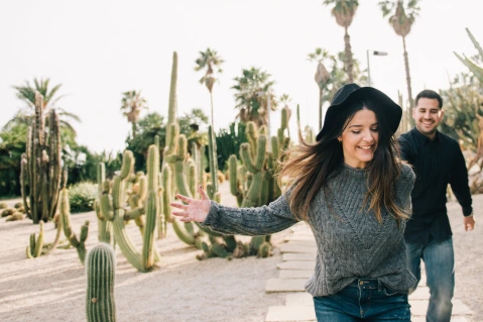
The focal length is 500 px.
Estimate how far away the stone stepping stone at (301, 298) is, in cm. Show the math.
Endpoints: (285, 299), (312, 298)
Actual size ≈ 29.5 cm
Apparent size = √((312 − 285)² + (299 − 298)²) = 27 px
Distance = focal length × actual size ÷ apparent size = 500 × 29.5 ÷ 27 = 546.3 cm
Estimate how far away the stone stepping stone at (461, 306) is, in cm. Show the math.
Endpoints: (451, 312), (472, 312)
Actual size ≈ 20.1 cm
Apparent size = 472 − 451 = 21 px
Distance = focal length × actual size ÷ apparent size = 500 × 20.1 ÷ 21 = 478.6 cm
